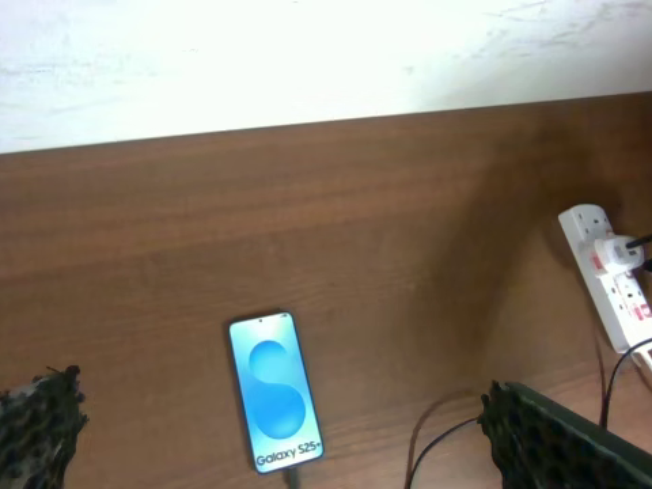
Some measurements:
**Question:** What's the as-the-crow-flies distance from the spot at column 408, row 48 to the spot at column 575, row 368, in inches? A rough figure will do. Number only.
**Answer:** 18

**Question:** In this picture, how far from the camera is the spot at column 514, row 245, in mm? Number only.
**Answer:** 636

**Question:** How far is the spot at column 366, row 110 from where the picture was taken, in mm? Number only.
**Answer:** 630

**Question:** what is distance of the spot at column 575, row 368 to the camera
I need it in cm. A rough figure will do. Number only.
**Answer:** 59

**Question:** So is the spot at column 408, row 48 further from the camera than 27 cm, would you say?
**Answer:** Yes.

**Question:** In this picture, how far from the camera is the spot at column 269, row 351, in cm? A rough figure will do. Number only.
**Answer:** 48

